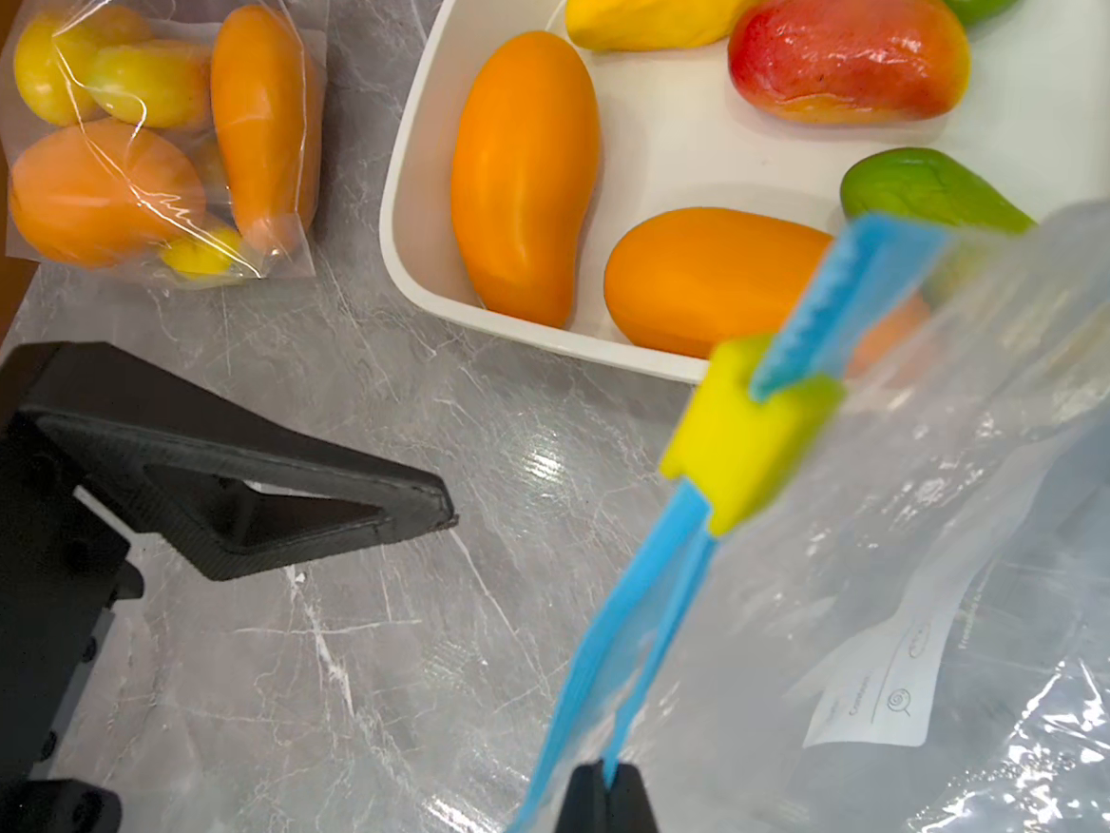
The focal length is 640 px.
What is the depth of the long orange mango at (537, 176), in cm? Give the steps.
Actual size ≈ 8.0 cm
Endpoints: (453, 160), (595, 188)
Size in pixels = √((595 - 453)² + (188 - 160)²) = 145 px
Distance = focal length · actual size / size in pixels = 640 · 8.0 / 145 = 35.3 cm
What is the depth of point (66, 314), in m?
0.538
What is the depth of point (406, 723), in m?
0.352
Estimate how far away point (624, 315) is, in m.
0.312
